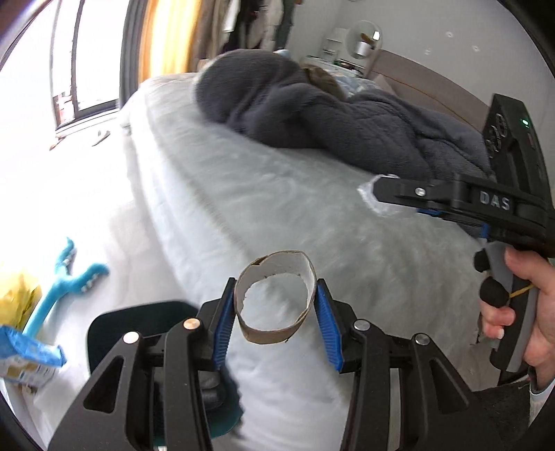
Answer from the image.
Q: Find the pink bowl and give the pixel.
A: I can't tell, because I don't see any pink bowl.
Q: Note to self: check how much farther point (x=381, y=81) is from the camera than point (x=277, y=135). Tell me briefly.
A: 38.2 in behind.
